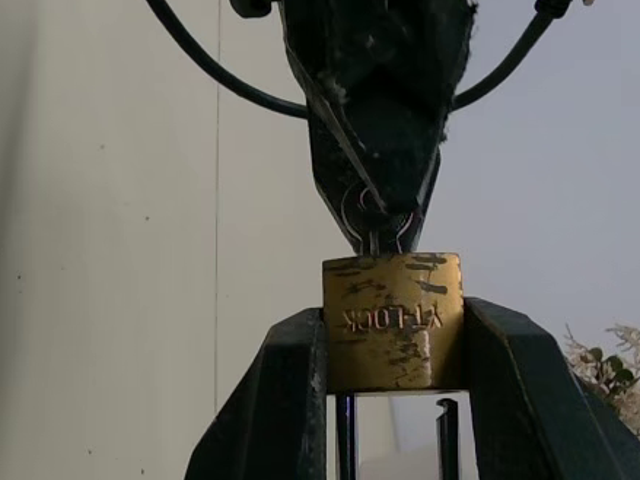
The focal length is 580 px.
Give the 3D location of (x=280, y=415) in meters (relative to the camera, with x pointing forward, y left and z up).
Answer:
(0.068, 0.005, -0.021)

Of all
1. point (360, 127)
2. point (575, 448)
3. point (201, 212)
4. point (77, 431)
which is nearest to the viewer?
point (575, 448)

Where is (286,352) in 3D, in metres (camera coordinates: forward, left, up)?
(0.078, 0.005, -0.015)

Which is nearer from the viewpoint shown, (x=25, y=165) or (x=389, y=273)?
(x=389, y=273)

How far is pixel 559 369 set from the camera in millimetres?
71

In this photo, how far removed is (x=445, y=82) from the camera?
8.7 cm

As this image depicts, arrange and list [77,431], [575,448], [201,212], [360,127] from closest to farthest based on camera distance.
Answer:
1. [575,448]
2. [360,127]
3. [77,431]
4. [201,212]

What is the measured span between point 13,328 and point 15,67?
0.391ft

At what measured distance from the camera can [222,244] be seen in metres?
0.38

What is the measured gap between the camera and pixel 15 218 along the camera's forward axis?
0.765ft

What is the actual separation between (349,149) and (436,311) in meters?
0.03

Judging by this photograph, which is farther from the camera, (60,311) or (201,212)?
(201,212)

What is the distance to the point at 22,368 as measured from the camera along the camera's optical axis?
213 mm

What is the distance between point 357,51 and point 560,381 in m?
0.05

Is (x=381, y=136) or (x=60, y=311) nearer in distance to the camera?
(x=381, y=136)

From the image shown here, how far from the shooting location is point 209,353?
32.9cm

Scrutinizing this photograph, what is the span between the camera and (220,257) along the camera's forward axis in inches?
14.75

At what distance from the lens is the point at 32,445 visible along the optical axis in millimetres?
205

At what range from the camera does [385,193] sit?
9.8 cm

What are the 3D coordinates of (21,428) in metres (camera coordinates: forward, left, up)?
(0.204, 0.107, -0.067)

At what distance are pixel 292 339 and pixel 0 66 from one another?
0.23m

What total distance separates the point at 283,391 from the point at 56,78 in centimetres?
26.1
